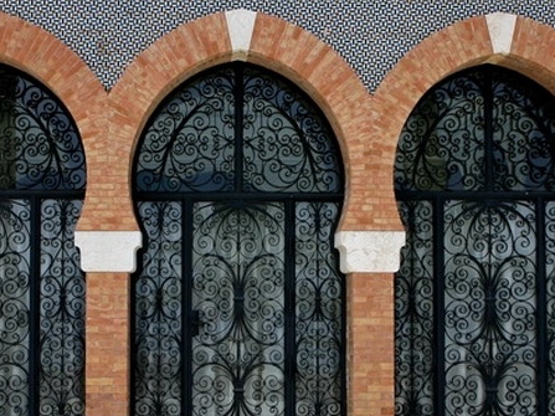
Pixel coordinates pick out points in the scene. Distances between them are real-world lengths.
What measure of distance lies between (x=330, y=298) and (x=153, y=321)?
1584 mm

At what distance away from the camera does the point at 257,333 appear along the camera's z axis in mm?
10444

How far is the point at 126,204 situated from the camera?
10.0 m

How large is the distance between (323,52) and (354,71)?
31 cm

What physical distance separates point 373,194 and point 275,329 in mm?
1487

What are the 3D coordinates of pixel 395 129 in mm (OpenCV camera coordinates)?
(1015, -674, 10224)

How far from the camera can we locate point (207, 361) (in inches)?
409

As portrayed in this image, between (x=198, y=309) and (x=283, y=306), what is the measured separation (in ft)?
2.49

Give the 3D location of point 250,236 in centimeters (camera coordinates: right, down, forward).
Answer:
(-24, 25, 1050)

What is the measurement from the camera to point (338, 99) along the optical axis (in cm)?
1020

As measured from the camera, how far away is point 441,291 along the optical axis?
10.6 meters

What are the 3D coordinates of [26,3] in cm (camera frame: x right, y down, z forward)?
(-216, -177, 1015)

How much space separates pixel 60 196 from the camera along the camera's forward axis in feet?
34.0

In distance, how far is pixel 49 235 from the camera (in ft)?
34.1

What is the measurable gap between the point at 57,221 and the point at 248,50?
2.26m

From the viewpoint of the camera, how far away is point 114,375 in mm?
9891

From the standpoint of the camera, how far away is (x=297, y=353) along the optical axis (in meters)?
10.5

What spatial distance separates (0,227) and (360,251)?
10.4ft
